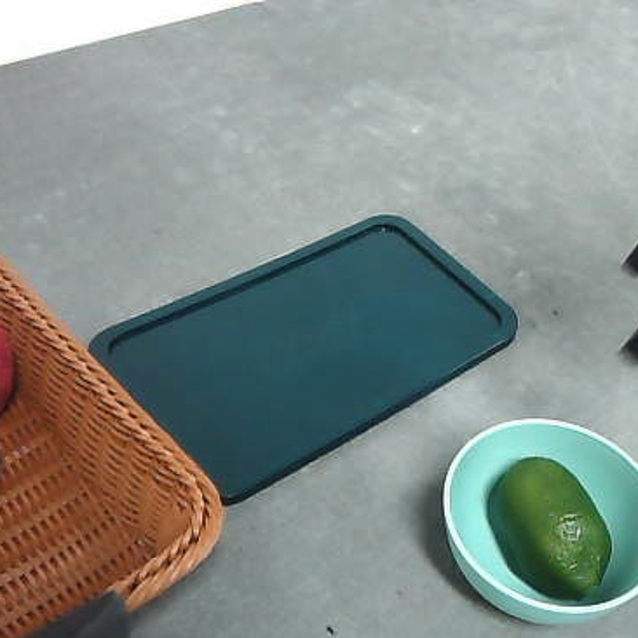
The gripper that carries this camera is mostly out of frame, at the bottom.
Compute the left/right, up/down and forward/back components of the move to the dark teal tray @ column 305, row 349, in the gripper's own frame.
Left: 8.1 centimeters, down: 7.3 centimeters and forward: 41.6 centimeters.
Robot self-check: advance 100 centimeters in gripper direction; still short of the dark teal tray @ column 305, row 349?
No.
